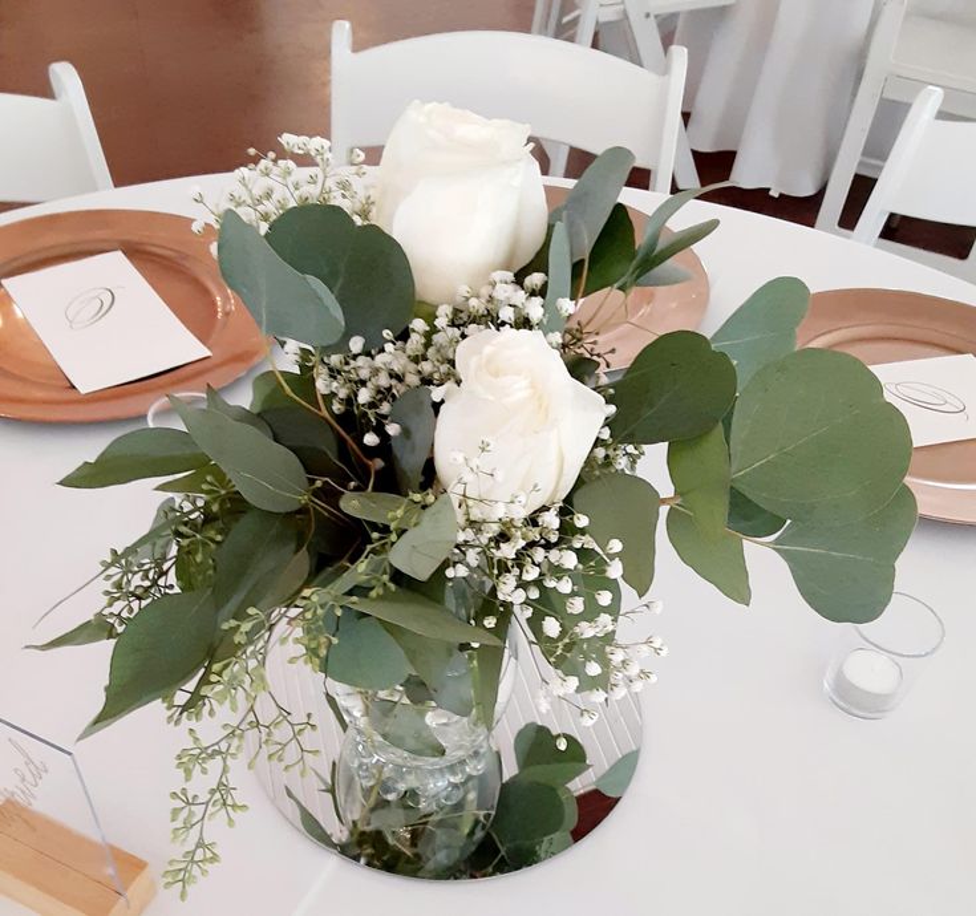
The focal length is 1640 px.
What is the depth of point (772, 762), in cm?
97.8
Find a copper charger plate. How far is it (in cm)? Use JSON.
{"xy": [642, 303], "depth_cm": 124.4}
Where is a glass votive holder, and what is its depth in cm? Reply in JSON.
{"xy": [883, 657], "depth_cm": 99.5}
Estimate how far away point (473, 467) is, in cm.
73.0
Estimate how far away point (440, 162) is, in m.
0.767
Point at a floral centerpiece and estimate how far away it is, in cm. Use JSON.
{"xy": [464, 489], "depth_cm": 73.7}
